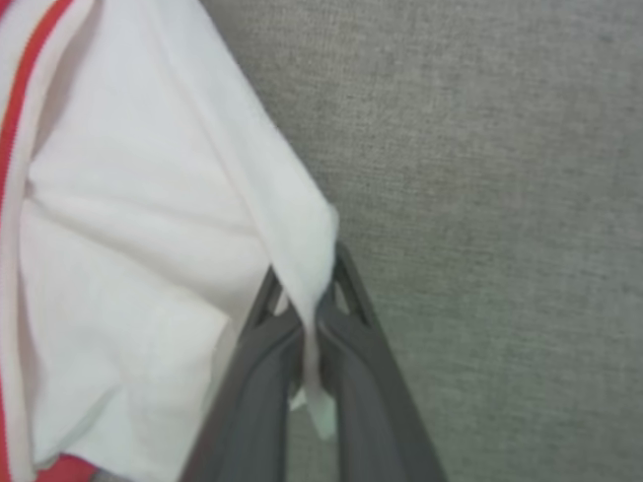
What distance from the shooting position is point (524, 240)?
13.1 centimetres

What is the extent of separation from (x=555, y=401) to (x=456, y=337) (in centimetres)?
3.1

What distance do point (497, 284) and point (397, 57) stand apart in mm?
68

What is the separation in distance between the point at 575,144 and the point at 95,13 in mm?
130

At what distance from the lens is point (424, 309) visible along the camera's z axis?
0.13 meters

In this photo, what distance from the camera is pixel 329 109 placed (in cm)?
13.2

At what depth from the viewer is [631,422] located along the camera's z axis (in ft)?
0.42

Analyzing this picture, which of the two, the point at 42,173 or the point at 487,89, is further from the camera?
the point at 487,89

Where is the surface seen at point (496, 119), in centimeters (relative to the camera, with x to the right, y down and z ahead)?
(4.8, -3.4, 13.2)

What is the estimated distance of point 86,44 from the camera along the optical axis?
113 mm

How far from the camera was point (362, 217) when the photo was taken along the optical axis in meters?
0.13

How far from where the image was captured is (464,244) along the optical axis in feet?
0.43

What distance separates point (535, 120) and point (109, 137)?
0.11 metres

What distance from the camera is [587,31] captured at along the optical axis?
0.440ft

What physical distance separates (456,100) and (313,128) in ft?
0.13

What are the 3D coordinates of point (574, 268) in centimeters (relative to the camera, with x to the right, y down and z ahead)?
(6.8, 0.7, 13.0)

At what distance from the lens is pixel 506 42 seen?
134 mm

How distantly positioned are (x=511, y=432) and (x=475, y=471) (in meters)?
0.01

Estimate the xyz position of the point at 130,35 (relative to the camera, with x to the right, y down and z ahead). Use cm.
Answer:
(-4.6, -4.9, 11.1)
